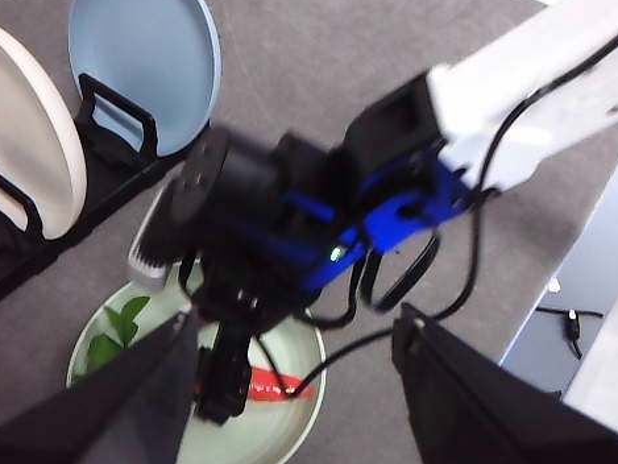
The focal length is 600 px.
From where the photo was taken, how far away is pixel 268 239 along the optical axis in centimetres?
32.3

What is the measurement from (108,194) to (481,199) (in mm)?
387

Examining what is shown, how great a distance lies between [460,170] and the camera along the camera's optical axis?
312 mm

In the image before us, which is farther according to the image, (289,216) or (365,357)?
(365,357)

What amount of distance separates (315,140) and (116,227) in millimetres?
237

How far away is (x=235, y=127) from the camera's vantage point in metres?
0.68

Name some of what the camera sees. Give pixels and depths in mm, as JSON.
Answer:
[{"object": "carrot", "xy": [269, 388], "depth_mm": 488}, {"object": "cream-white plate", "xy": [0, 124], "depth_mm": 546}, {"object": "blue plate", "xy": [145, 33], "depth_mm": 601}]

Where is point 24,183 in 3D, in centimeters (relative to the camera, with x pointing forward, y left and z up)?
(55.1, 26.4, 4.5)

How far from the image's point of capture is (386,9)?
83.6 cm

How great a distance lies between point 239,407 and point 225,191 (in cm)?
17.5

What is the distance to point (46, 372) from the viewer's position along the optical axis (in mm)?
500

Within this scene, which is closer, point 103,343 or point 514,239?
point 103,343

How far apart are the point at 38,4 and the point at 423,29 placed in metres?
0.53

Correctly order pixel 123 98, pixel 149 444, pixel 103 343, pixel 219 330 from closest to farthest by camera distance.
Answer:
pixel 149 444, pixel 219 330, pixel 103 343, pixel 123 98

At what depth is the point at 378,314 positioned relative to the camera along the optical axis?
54.4 centimetres

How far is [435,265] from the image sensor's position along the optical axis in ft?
1.91

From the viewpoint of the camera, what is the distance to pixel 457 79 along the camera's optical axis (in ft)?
0.96

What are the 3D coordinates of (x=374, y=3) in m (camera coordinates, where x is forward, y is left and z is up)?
(0.844, -0.094, 0.327)
